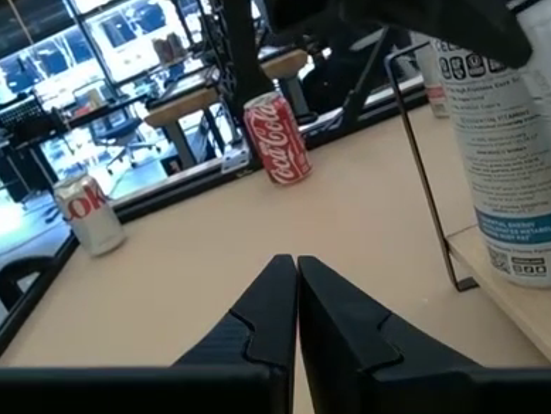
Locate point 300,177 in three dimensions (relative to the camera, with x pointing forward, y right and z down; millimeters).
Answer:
(686, 37, -43)

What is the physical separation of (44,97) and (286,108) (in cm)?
466.8

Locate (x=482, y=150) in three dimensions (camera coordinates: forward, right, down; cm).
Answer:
(24.1, 10.6, -2.9)

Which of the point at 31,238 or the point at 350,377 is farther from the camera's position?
the point at 31,238

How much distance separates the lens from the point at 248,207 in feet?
2.196

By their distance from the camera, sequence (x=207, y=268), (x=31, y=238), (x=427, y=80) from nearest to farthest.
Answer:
(x=207, y=268) → (x=427, y=80) → (x=31, y=238)

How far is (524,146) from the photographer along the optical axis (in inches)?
9.11

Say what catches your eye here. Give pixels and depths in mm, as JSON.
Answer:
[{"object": "red cola can", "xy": [275, 139], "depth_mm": 665}]

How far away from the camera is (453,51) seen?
0.716 ft

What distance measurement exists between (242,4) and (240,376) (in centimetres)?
55.4

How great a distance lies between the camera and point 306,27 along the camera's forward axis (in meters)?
0.203

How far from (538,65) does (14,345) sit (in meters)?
0.600

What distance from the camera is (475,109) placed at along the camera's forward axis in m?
0.230

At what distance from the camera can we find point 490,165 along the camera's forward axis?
0.798 feet

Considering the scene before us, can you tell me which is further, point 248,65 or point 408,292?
point 248,65

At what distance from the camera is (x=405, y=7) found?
0.188 m

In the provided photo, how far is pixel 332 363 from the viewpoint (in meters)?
0.074

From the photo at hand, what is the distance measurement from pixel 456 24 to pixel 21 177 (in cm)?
515.6
